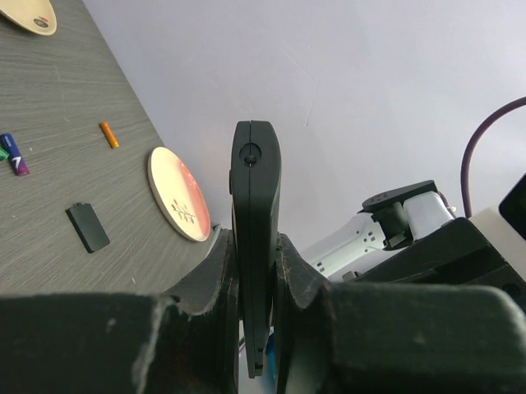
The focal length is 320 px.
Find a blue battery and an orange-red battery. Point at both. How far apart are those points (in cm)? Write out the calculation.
Blue battery: at (19, 166), depth ~ 31.3 cm
Orange-red battery: at (104, 126), depth ~ 50.0 cm
Offset in the image plane ~ 8.1 cm
Depth offset = 50.0 - 31.3 = 18.7 cm
Total distance = sqrt(offset in the image plane**2 + depth offset**2) = sqrt(8.1**2 + 18.7**2) = 20.4 cm
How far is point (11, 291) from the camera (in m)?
0.262
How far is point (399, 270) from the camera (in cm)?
18.3
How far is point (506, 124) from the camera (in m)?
0.733
